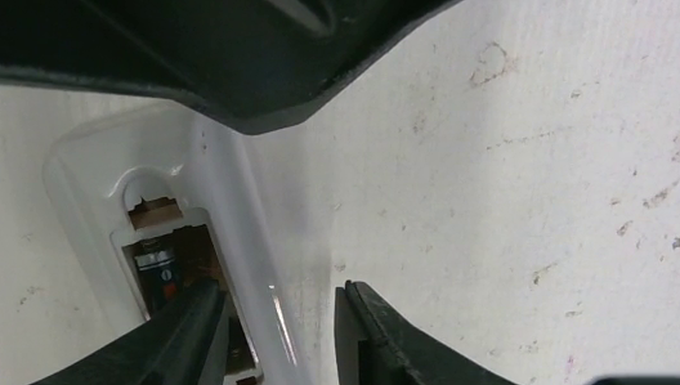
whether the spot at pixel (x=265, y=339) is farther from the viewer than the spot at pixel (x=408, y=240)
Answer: no
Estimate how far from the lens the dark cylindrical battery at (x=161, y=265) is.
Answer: It's roughly 0.134 m from the lens.
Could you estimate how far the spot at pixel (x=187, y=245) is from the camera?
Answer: I'd estimate 0.134 m.
